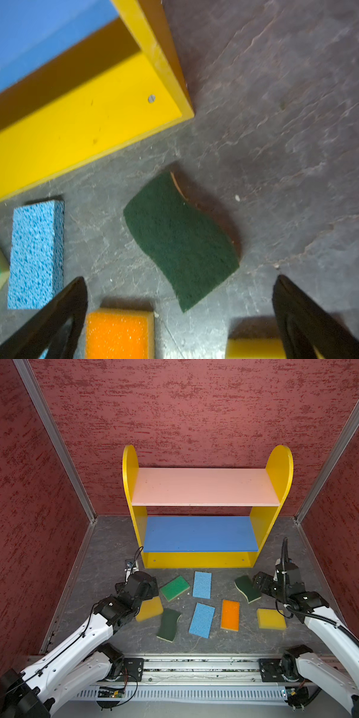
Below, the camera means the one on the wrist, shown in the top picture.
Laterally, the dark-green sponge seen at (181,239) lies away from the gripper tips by 0.2 in right.
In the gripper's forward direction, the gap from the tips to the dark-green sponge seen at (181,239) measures 3.4 in.
